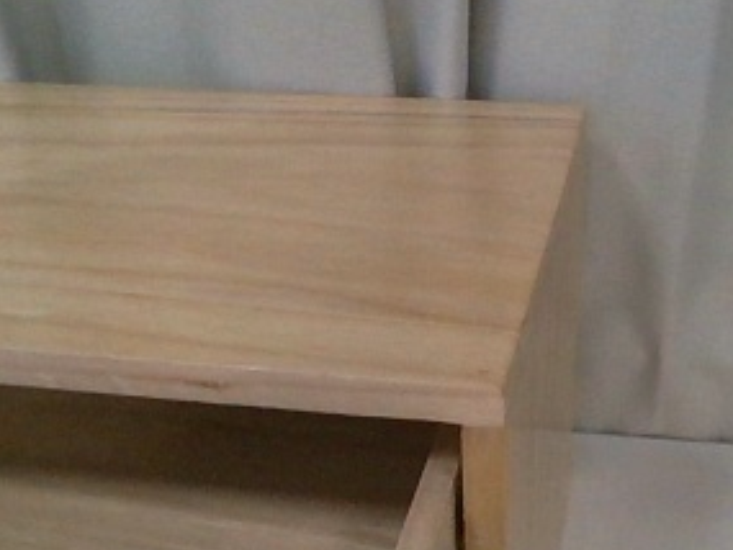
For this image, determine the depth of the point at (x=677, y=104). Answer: around 51 centimeters
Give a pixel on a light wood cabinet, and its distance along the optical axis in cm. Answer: (x=132, y=235), 37 centimeters
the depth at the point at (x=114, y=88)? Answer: around 57 centimeters
